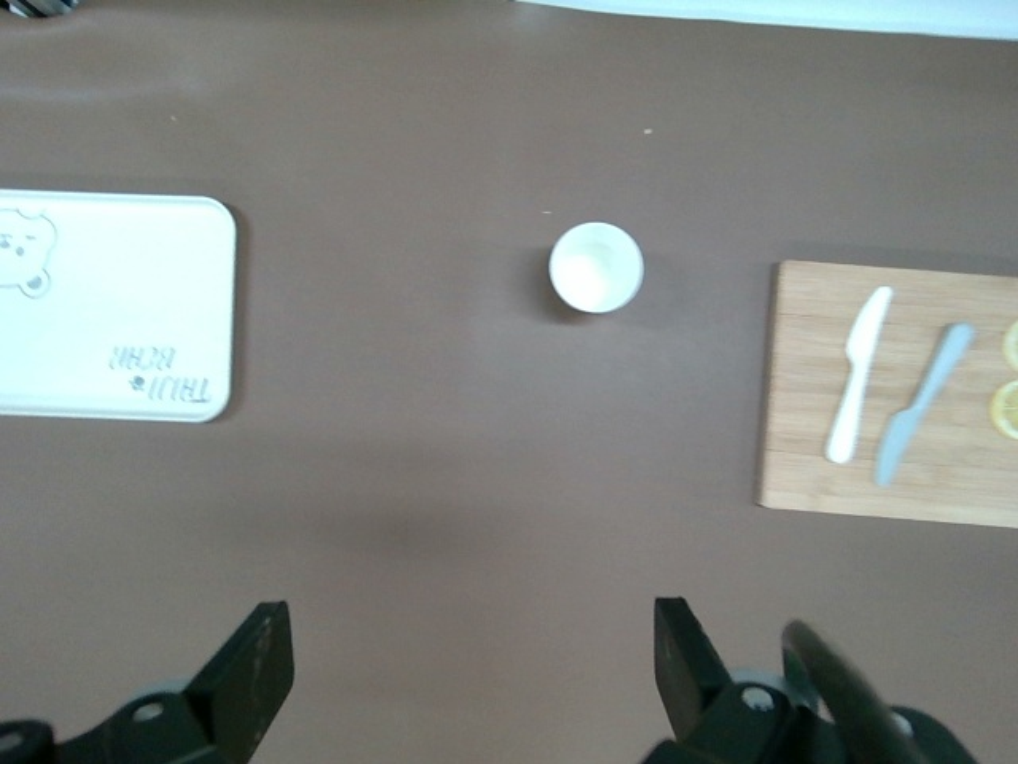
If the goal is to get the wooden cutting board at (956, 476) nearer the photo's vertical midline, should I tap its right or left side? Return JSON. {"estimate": "right"}
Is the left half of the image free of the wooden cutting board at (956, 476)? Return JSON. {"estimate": "yes"}
